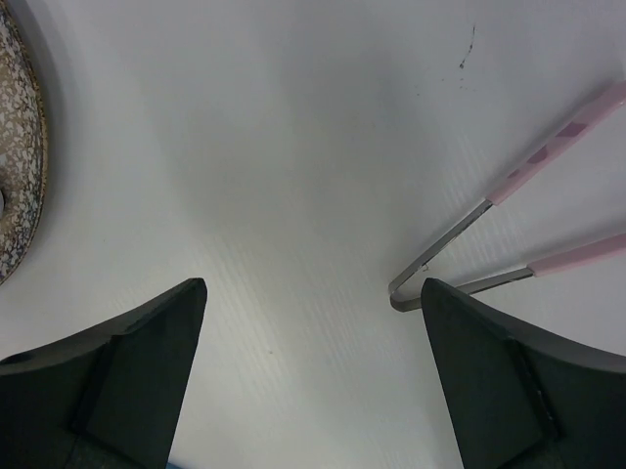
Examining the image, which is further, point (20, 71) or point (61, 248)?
point (61, 248)

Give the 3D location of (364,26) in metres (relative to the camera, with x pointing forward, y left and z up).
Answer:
(0.215, -0.027, 0.120)

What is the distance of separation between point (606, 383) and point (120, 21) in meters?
0.276

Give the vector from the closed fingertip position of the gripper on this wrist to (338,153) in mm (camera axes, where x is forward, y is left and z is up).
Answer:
(81, -15, 70)

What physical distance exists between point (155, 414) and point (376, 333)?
17.0cm

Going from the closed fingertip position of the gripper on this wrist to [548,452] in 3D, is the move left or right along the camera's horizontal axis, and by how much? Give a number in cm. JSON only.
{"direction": "right", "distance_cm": 4.6}

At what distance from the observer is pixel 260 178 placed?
0.778 feet

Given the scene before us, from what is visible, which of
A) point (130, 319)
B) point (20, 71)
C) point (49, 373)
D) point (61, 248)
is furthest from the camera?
point (61, 248)

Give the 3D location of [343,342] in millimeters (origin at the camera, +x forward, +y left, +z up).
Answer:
(256, -18, -69)

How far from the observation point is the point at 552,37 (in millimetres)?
209

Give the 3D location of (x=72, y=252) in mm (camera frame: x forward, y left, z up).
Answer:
(257, 165, -9)

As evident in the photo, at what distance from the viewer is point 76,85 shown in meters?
0.233

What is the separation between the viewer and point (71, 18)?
226mm

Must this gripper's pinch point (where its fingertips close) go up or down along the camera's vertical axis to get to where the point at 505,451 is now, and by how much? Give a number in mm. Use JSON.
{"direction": "down", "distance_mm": 29}

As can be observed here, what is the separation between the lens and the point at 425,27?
21.3 centimetres

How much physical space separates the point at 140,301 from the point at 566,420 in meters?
0.255

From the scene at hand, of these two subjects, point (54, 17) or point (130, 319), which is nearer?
point (130, 319)

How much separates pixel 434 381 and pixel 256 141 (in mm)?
196

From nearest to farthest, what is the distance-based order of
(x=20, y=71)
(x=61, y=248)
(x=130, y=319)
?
(x=130, y=319)
(x=20, y=71)
(x=61, y=248)

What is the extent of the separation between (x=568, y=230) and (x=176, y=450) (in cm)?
31.1

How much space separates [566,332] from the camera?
0.243m

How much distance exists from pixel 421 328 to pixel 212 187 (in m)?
0.162

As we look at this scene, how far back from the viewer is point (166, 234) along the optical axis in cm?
24.9

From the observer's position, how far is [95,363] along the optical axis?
77 millimetres

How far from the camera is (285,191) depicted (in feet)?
0.780

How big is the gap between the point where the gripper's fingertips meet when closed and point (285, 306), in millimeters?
109

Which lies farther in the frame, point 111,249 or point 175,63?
point 111,249
